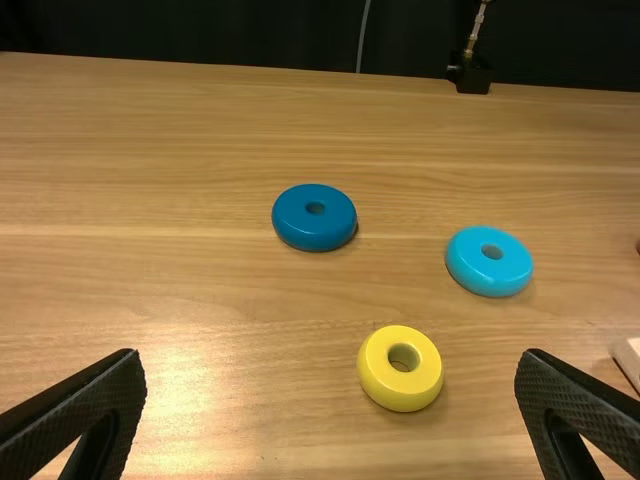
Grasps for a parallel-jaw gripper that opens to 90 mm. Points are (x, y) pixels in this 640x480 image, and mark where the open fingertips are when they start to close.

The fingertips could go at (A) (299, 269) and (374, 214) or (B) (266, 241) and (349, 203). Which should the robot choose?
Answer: B

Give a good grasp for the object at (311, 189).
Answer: [[258, 217], [368, 228]]

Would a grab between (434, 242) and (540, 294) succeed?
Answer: Yes

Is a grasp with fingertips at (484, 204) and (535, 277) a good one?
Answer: No

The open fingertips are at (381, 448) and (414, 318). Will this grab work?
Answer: Yes

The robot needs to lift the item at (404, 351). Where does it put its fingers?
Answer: [[342, 346], [456, 404]]

